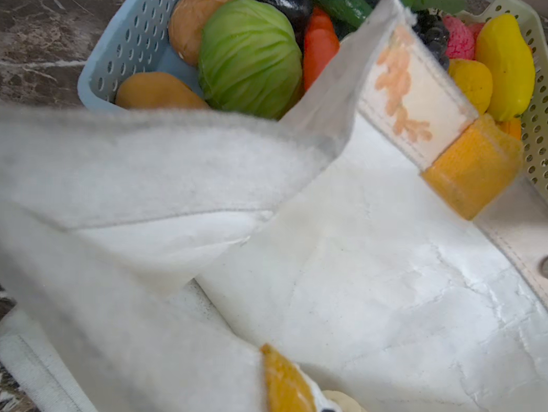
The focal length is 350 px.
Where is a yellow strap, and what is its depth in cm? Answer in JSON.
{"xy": [291, 401], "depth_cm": 7.9}
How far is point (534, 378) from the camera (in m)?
0.211
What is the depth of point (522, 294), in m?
0.200
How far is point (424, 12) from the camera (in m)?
0.379
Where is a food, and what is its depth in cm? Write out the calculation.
Location: (249, 53)
Edges: (200, 49), (300, 64)
Size in pixels = sqrt((300 - 200)**2 + (64 - 49)**2) = 101 px
Real size ~ 7.7 cm
Distance from the camera = focal length * real size / size in pixels = 350 * 7.7 / 101 = 26.7 cm
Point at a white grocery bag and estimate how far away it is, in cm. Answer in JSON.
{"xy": [409, 303], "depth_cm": 22.8}
